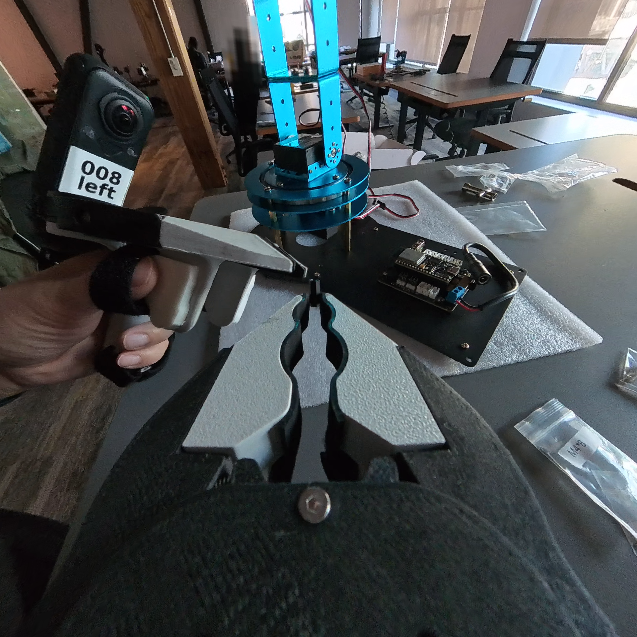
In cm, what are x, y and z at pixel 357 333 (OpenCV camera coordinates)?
(1.5, 0.6, 10.2)

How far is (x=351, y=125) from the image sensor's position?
15.100ft

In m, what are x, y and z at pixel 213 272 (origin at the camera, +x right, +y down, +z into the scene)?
(-0.055, -0.024, 0.139)

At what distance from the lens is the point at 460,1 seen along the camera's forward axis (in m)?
4.256

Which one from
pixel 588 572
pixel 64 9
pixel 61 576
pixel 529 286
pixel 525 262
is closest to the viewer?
pixel 61 576

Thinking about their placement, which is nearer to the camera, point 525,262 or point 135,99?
point 135,99

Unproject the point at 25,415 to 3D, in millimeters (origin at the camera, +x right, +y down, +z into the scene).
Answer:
(-1456, 482, 1328)

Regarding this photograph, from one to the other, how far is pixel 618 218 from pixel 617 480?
0.310 meters

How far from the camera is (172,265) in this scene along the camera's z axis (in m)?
0.137

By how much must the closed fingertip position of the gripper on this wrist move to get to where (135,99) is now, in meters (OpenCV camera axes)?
(-0.115, -0.127, 0.018)

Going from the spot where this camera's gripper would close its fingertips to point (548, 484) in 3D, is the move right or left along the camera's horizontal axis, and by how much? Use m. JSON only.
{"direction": "right", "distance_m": 0.124}

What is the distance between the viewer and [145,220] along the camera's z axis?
12.6cm

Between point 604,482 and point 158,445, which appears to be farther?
point 604,482

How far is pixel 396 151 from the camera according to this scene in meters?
1.176

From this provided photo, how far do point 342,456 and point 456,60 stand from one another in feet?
15.881

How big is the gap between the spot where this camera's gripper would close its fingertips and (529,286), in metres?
0.204

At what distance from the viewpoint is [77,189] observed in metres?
0.173

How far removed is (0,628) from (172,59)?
3.559 meters

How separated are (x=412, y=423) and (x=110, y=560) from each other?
6.5 centimetres

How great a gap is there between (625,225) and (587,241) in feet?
0.188

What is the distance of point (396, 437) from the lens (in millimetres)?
66

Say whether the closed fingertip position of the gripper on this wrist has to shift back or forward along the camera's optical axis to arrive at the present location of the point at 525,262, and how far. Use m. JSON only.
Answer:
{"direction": "forward", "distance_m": 0.109}

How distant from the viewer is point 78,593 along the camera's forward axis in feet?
0.142

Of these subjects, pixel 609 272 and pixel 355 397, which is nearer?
pixel 355 397

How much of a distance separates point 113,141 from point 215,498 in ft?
0.736

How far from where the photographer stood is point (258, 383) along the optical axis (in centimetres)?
8.1

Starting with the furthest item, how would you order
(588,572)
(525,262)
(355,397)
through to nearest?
(525,262), (588,572), (355,397)
